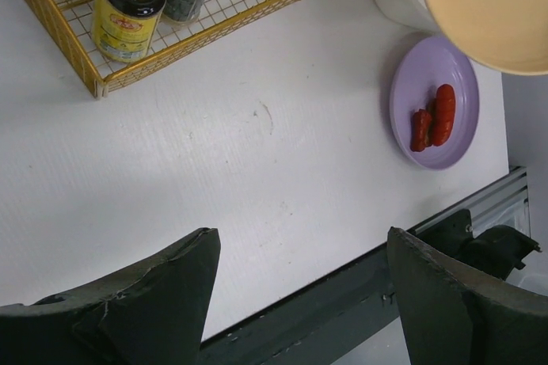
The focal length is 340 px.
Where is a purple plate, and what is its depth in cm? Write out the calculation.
Position in the image: (435, 63)
Endpoints: (435, 36), (435, 169)
Apparent size = 169 - 36 = 133 px
Physical size ≈ 20.1 cm
Depth = focal length · physical size / apparent size = 340 · 20.1 / 133 = 51.4 cm
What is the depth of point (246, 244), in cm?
41.3
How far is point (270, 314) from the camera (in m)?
0.442
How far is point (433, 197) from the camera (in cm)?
57.3
